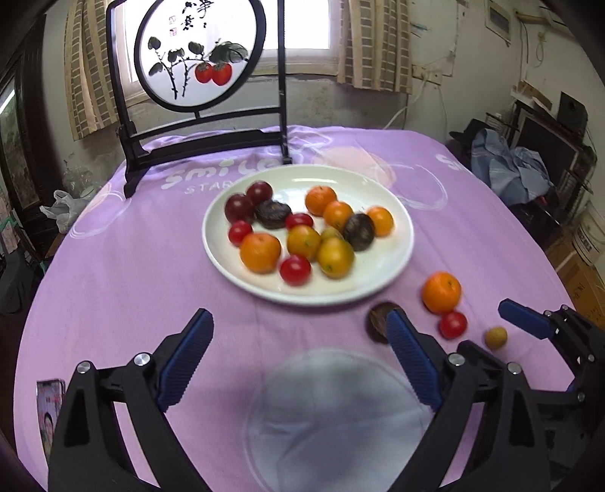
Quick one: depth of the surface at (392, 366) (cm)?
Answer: Around 18.0 centimeters
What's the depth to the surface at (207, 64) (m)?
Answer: Around 0.292 meters
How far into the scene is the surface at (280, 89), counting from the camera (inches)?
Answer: Around 14.1 inches
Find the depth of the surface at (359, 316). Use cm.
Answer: Around 21.7 centimeters
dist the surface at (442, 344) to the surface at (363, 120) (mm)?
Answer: Around 1109 millimeters
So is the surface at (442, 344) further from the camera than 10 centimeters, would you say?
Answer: Yes
